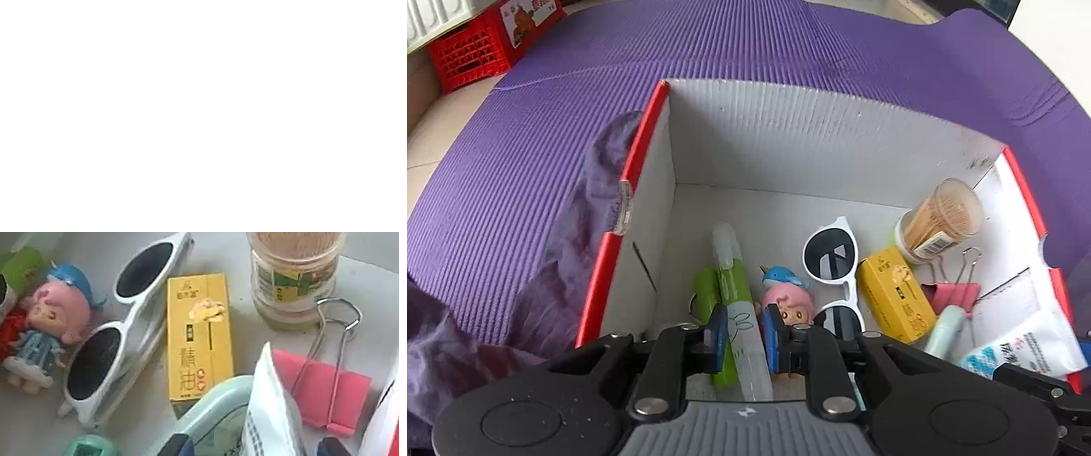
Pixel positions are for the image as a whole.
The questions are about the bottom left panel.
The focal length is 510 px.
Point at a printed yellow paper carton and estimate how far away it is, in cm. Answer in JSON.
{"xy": [201, 335], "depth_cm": 25.0}
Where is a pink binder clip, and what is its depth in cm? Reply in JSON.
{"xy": [327, 386], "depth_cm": 24.9}
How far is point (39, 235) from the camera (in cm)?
29.6
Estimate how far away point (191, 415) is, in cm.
21.6
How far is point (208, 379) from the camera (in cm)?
23.8
